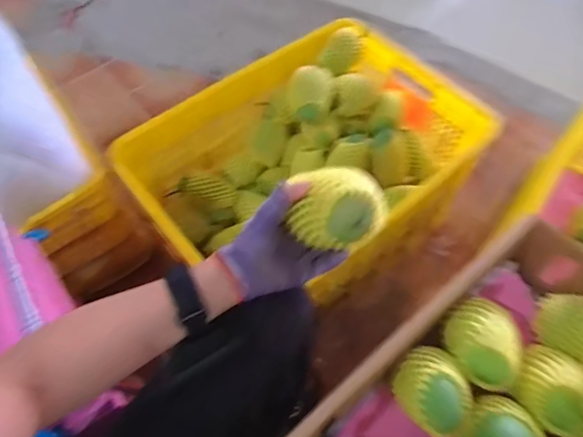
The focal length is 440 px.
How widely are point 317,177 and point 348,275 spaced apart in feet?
1.28

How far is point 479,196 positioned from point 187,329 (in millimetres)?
980

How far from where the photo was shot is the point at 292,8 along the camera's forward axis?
5.698ft

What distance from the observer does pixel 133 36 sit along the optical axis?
1.47 meters

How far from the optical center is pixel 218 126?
88.2 cm

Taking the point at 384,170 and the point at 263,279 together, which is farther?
the point at 384,170

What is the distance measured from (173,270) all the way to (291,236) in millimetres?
120

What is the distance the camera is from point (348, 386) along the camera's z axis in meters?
0.41

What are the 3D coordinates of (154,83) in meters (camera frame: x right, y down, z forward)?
(-0.408, -0.402, 1.310)

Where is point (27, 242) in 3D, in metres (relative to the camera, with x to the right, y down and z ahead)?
(-0.366, 0.034, 0.611)

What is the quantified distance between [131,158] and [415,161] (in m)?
0.55

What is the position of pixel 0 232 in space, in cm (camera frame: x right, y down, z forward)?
(-32.0, 1.5, 48.4)

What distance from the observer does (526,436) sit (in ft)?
1.29

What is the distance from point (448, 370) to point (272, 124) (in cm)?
58.7

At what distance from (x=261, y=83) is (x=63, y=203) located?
0.42m

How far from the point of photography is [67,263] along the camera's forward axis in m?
0.80

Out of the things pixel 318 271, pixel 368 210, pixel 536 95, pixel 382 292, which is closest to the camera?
pixel 368 210

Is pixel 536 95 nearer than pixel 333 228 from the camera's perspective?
No

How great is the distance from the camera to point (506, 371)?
0.44 metres

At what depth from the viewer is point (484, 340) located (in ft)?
1.43

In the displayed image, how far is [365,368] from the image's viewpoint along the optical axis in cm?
41.3

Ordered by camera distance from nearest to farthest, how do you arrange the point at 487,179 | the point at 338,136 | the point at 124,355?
the point at 124,355 < the point at 338,136 < the point at 487,179

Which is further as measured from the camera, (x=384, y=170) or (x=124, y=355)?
(x=384, y=170)
